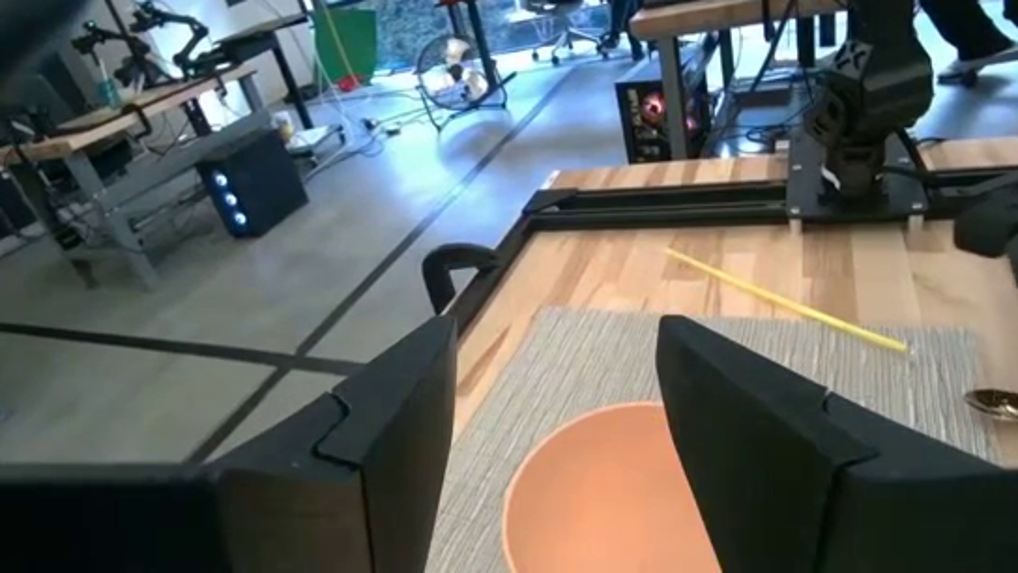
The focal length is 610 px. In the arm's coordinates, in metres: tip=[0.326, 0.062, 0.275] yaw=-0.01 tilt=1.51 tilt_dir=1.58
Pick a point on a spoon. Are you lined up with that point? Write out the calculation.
Spoon: pixel (1007, 405)
Going straight down, the gripper lands: below the image
Offset right in the image ≈ 0.250 m
Offset up in the image ≈ 0.225 m
Image right, in the arm's axes = (cos(yaw), sin(yaw)) = (cos(-0.01), sin(-0.01)) = (1.000, -0.010)
Image up, in the arm's axes = (-sin(yaw), cos(yaw)) = (0.010, 1.000)
Move = offset right * image right + offset up * image up = 0.250 * (1.000, -0.010) + 0.225 * (0.010, 1.000) = (0.252, 0.223) m
Target = tip + move = (0.326, 0.062) + (0.252, 0.223) = (0.578, 0.285) m
Distance to move = sqrt(0.252^2 + 0.223^2) = 0.337 m
Lined up (within 0.02 m)? 0.337 >= 0.02, so no
